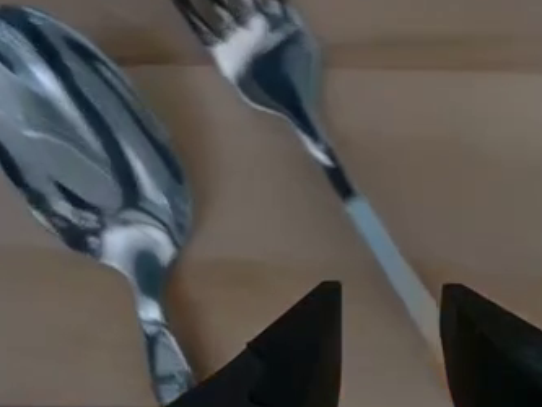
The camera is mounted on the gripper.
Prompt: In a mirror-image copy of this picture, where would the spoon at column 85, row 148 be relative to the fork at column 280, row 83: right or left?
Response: right

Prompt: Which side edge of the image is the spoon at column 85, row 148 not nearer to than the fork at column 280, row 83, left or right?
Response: right

